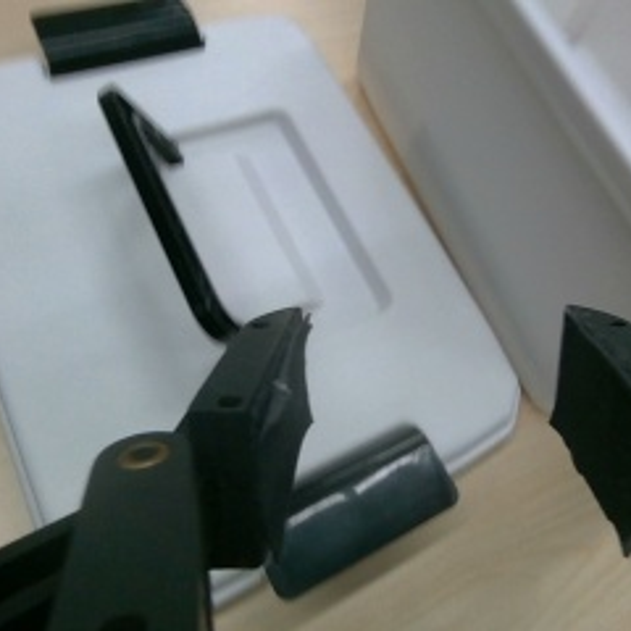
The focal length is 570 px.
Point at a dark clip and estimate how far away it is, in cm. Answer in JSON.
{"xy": [358, 508], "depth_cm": 18.4}
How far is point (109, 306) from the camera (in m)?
0.229
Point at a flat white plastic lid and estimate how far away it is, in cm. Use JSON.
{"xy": [19, 222], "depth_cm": 23.5}
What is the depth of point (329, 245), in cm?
26.0
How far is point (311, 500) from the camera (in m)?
0.184
